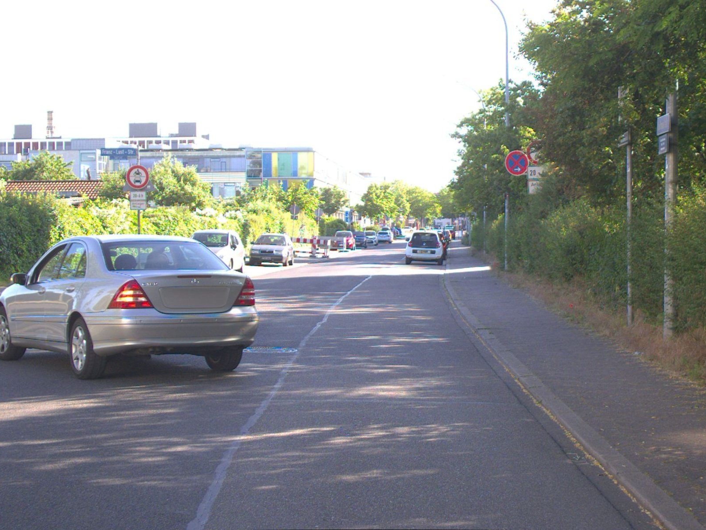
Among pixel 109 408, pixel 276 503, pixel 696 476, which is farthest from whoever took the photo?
pixel 109 408

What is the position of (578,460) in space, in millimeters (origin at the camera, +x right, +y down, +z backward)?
(1438, 1242, -9645)

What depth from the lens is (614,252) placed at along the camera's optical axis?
21.6 metres

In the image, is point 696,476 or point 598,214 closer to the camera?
point 696,476

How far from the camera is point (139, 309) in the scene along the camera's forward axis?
558 inches

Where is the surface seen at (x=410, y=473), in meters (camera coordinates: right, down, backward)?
(0.35, 1.25, -9.14)

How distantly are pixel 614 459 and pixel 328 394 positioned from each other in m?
3.70

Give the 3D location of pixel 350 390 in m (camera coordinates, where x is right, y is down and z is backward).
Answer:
(-0.03, 1.09, -13.33)

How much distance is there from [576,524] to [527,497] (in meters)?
0.69

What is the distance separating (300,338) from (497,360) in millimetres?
3527

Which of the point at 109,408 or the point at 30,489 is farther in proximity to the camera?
the point at 109,408

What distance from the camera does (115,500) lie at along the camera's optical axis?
8115 millimetres

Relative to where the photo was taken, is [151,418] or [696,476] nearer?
[696,476]

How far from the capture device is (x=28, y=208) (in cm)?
3891

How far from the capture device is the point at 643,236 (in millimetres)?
18908

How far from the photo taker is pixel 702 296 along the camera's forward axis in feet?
51.3

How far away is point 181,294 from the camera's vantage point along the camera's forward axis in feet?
46.6

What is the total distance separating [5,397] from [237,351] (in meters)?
3.04

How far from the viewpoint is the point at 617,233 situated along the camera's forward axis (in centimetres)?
2246

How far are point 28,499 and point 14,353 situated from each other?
921 centimetres

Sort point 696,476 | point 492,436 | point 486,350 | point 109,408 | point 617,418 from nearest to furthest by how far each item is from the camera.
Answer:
point 696,476, point 492,436, point 617,418, point 109,408, point 486,350

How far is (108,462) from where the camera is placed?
9.41 m

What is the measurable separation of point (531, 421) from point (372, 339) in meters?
7.35
